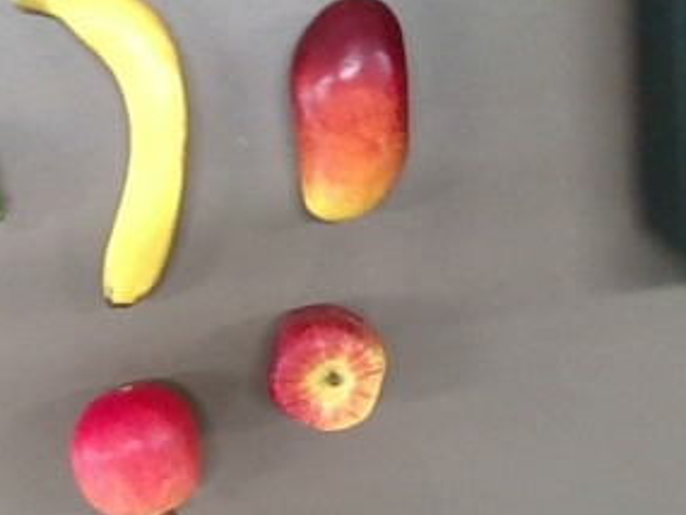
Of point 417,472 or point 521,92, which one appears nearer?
point 521,92

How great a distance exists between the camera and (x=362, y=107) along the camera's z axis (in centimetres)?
49.2

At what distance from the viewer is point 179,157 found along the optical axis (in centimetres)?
51.0

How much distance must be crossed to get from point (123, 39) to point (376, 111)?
5.44 inches

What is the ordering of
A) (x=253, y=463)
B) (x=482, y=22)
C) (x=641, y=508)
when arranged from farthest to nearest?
1. (x=641, y=508)
2. (x=253, y=463)
3. (x=482, y=22)

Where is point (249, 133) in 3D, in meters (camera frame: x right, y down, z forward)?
(-0.055, -0.072, 0.540)

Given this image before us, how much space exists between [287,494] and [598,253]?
0.798ft

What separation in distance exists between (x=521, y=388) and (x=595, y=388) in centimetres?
4.7

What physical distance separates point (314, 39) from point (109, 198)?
0.15 m

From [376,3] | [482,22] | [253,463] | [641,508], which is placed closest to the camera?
[376,3]

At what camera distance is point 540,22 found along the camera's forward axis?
55.2cm

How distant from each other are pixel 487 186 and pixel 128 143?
8.37 inches

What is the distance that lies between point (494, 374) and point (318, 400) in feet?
0.45

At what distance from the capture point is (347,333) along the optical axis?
51.9cm

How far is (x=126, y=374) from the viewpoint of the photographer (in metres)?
0.56

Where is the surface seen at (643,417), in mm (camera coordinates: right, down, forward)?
(187, 101, 624)

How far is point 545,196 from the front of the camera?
0.58m

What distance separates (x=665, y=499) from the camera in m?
0.64

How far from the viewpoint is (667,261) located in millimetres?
600

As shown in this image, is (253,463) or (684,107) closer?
(684,107)

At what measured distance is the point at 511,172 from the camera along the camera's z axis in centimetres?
57.1

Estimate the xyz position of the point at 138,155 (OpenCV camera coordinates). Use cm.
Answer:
(-11.2, -5.6, 50.3)

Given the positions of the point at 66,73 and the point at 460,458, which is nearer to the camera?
the point at 66,73
